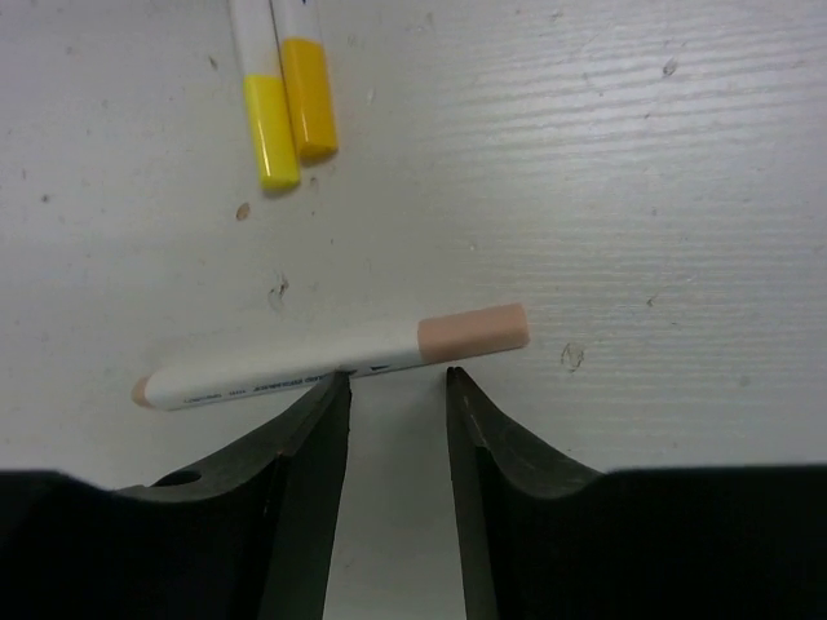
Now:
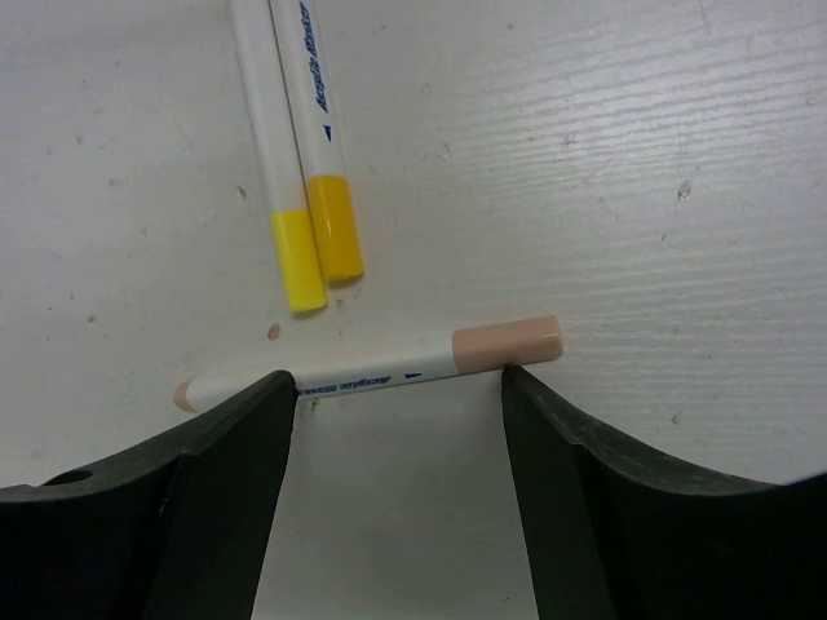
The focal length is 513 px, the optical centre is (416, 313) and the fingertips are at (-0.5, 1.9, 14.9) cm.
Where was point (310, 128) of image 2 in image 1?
out of view
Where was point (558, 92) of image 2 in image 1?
out of view
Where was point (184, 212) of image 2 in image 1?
[149, 83]
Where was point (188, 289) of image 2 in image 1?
[152, 167]
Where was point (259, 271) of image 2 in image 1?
[228, 147]
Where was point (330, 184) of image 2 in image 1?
[304, 48]
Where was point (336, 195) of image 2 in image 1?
[310, 61]
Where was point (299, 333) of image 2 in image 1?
[269, 215]
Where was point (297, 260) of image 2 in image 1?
[269, 129]
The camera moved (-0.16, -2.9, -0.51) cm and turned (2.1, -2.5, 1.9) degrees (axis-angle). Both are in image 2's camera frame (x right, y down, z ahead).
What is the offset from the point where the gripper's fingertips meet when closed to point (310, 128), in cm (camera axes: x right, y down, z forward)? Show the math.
Same point in image 1: out of view, so can't triangulate
Estimated depth ~ 15.2 cm
Right of the camera = (x - centre x) * depth / focal length = (310 - 416) * 15.2 / 513 = -3.1 cm
Down from the camera = (y - centre y) * depth / focal length = (128 - 313) * 15.2 / 513 = -5.5 cm
From the fingertips = (right, down, depth) - fingertips = (-3.1, -5.5, 15.2) - (-0.5, 1.9, 14.9) = (-2.6, -7.4, 0.3) cm
Is that point where the fingertips would close? no
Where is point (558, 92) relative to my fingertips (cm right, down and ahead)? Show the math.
Same point in image 1: out of view, so can't triangulate
Estimated depth ~ 14.3 cm
Right of the camera = (x - centre x) * depth / focal length = (558 - 416) * 14.3 / 513 = 4.0 cm
Down from the camera = (y - centre y) * depth / focal length = (92 - 313) * 14.3 / 513 = -6.2 cm
From the fingertips = (right, down, depth) - fingertips = (4.0, -6.2, 14.3) - (-0.5, 1.9, 14.9) = (4.5, -8.1, -0.6) cm
Is that point where the fingertips would close? no
